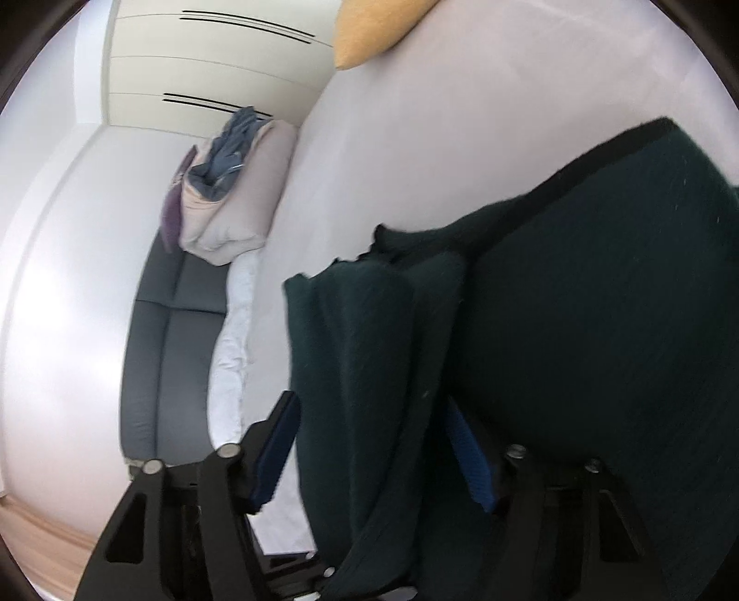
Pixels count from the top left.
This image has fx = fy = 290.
Judging by eye, the spot at column 269, row 335 is 63.3 cm from the camera.
Comparing the spot at column 442, row 144 and the spot at column 576, row 394, the more distant object is the spot at column 442, row 144.
The camera sees the spot at column 225, row 307 at a depth of 140.2 cm.
